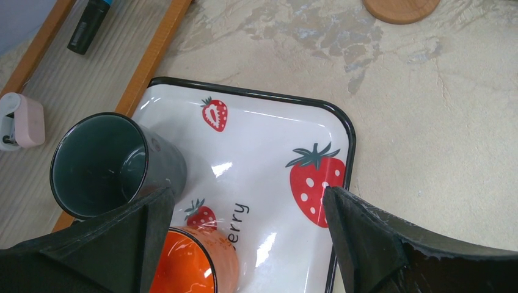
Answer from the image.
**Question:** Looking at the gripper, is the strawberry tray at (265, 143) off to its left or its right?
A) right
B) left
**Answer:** A

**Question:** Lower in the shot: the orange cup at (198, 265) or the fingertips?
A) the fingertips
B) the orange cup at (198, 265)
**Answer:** B

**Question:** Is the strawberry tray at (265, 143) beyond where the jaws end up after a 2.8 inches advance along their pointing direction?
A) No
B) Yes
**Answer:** B

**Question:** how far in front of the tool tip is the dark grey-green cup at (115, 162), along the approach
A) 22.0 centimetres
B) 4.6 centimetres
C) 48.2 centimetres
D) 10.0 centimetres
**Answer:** D

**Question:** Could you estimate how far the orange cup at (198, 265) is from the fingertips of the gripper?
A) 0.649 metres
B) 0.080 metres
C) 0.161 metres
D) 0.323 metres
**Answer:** C

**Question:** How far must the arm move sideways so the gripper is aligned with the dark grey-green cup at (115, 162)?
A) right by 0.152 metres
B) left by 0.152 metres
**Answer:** B

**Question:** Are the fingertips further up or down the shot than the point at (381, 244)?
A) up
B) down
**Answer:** A

